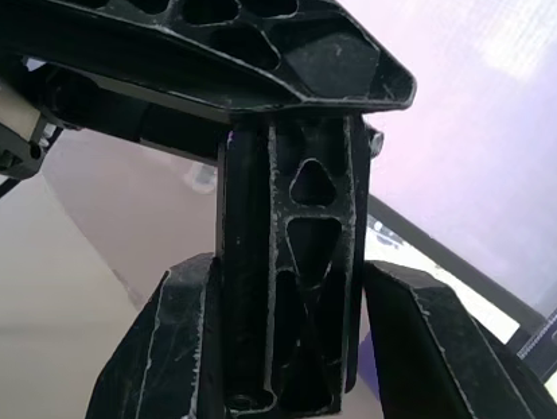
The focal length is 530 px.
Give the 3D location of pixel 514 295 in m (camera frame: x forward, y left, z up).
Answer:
(0.754, -0.333, -0.122)

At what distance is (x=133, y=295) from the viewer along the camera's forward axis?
15.87 inches

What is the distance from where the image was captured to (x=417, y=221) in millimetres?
822

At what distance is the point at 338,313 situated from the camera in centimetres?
9.6

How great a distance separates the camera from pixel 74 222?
450 mm

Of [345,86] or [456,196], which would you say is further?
[456,196]

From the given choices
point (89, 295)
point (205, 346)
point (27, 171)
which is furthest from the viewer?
point (89, 295)

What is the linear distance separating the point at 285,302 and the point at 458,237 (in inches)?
29.70

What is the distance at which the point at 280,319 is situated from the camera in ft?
0.297

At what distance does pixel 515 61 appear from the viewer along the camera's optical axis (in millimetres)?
770

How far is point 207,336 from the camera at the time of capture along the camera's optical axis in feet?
0.233

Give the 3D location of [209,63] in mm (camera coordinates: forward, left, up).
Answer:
(78, 10, 22)

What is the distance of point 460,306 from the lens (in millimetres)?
76

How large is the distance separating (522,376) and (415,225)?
776mm

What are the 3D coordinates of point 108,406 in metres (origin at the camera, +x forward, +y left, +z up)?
(0.061, 0.020, -0.023)

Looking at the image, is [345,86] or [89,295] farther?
[89,295]

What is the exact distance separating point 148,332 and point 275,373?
0.033 m

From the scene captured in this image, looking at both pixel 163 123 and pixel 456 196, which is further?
pixel 456 196

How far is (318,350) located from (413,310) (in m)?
0.026

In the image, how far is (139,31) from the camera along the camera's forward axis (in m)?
0.075

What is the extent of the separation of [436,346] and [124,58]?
0.195 feet

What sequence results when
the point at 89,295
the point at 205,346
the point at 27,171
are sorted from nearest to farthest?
the point at 205,346 → the point at 27,171 → the point at 89,295

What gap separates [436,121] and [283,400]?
78.0cm
